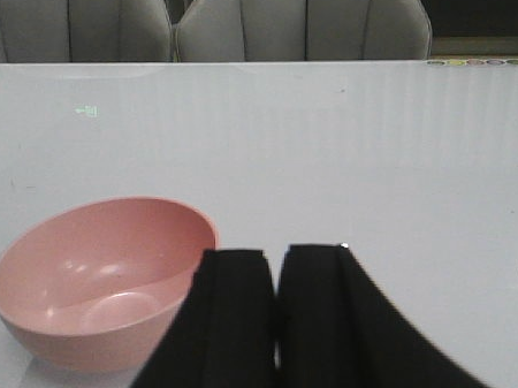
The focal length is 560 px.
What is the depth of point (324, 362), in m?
0.086
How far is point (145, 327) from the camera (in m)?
0.319
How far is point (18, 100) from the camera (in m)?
0.815
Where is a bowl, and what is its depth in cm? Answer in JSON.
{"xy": [100, 276], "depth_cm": 39.9}
